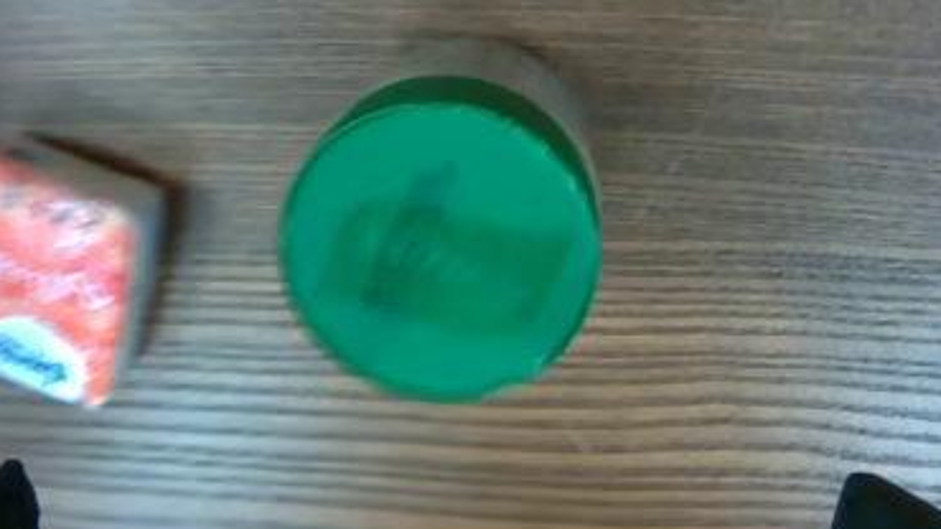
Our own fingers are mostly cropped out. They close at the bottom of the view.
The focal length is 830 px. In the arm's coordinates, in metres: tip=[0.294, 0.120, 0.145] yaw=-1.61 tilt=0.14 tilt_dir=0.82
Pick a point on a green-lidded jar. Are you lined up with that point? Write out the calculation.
Green-lidded jar: at (443, 225)
Spot straight below the gripper: (474, 263)
Error right in the picture ~ -0.006 m
Error up in the picture ~ 0.008 m
Picture right, in the arm's axes = (cos(yaw), sin(yaw)) = (cos(-1.61), sin(-1.61)) = (-0.039, -0.999)
Picture up, in the arm's axes = (-sin(yaw), cos(yaw)) = (0.999, -0.039)
Move = error right * picture right + error up * picture up = -0.006 * (-0.039, -0.999) + 0.008 * (0.999, -0.039) = (0.008, 0.006) m
Target = tip + move = (0.294, 0.120) + (0.008, 0.006) = (0.302, 0.126) m
Distance to move = sqrt(0.008**2 + 0.006**2) = 0.010 m
Lined up (within 0.02 m)? 0.010 < 0.02, so yes
